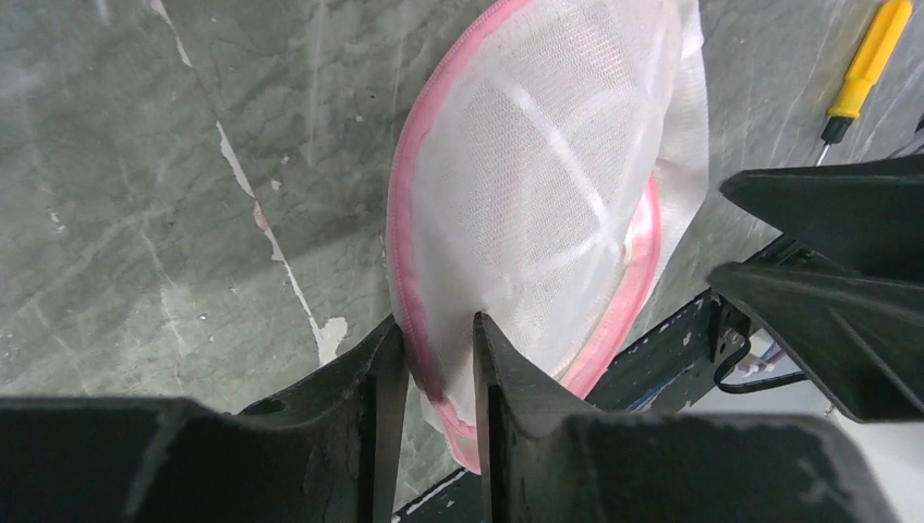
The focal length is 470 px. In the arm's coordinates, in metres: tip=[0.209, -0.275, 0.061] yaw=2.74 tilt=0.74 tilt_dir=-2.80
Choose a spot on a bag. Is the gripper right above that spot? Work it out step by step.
Bag: pixel (549, 171)
Going straight down, the gripper lands at: (441, 319)
Gap right in the picture ≈ 0.038 m
Gap up in the picture ≈ 0.043 m
Picture right, in the arm's axes = (cos(yaw), sin(yaw)) = (cos(2.74), sin(2.74)) = (-0.920, 0.391)
Picture up, in the arm's axes = (-sin(yaw), cos(yaw)) = (-0.391, -0.920)
Move = gap right × picture right + gap up × picture up = 0.038 × (-0.920, 0.391) + 0.043 × (-0.391, -0.920) = (-0.052, -0.025) m
New position = tip + move = (0.209, -0.275) + (-0.052, -0.025) = (0.157, -0.300) m
Length of the move = √((-0.052)² + (-0.025)²) = 0.058 m
Lined up (within 0.02 m)? 0.058 ≥ 0.02, so no
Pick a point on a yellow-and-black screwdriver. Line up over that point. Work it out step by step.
Yellow-and-black screwdriver: pixel (867, 65)
Going straight down, the gripper lands at: (441, 319)
Gap right in the picture ≈ 0.372 m
Gap up in the picture ≈ 0.074 m
Picture right, in the arm's axes = (cos(yaw), sin(yaw)) = (cos(2.74), sin(2.74)) = (-0.920, 0.391)
Picture up, in the arm's axes = (-sin(yaw), cos(yaw)) = (-0.391, -0.920)
Move = gap right × picture right + gap up × picture up = 0.372 × (-0.920, 0.391) + 0.074 × (-0.391, -0.920) = (-0.371, 0.077) m
New position = tip + move = (0.209, -0.275) + (-0.371, 0.077) = (-0.162, -0.198) m
Length of the move = √((-0.371)² + 0.077²) = 0.379 m
Lined up before moving (within 0.02 m)? 0.379 ≥ 0.02, so no
